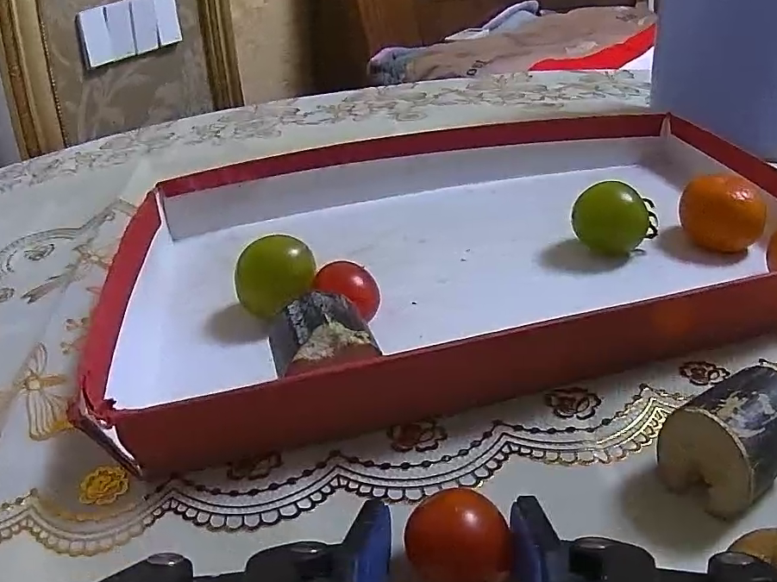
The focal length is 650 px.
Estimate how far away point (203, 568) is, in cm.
16.5
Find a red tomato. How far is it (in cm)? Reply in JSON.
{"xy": [457, 541], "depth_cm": 13.6}
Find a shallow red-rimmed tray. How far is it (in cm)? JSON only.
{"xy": [496, 307], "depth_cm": 26.5}
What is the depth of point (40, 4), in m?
0.659
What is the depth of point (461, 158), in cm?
36.0
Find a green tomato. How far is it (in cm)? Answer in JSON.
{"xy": [275, 268], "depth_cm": 24.4}
